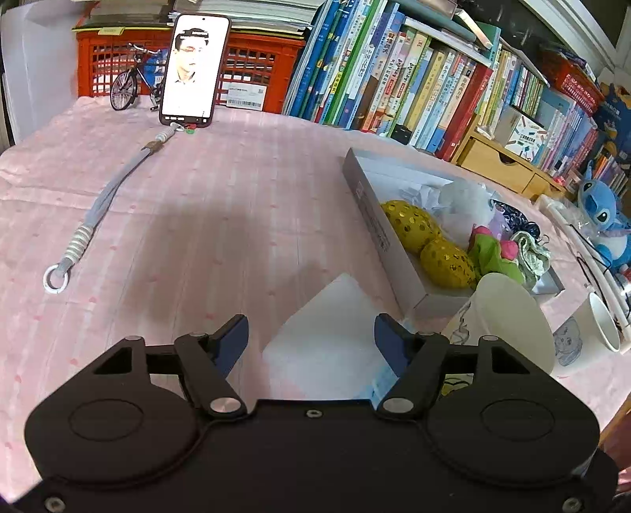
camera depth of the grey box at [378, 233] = 0.276 m.
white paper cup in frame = YES.
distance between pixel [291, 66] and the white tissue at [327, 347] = 0.392 m.
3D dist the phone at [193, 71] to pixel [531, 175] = 0.758 m.
